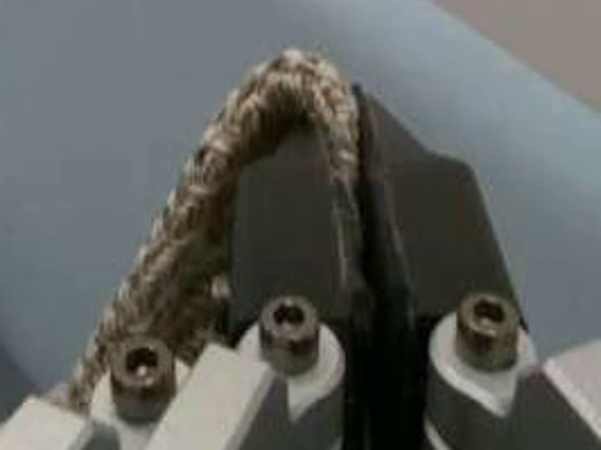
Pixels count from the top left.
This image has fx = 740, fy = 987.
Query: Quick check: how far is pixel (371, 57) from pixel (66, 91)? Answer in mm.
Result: 277
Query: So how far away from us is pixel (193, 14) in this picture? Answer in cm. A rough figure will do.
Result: 58
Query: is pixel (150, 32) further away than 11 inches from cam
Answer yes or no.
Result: yes
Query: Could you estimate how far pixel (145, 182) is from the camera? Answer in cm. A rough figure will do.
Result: 61
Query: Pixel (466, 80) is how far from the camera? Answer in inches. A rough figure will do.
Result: 21
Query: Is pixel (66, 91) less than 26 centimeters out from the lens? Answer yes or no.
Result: no
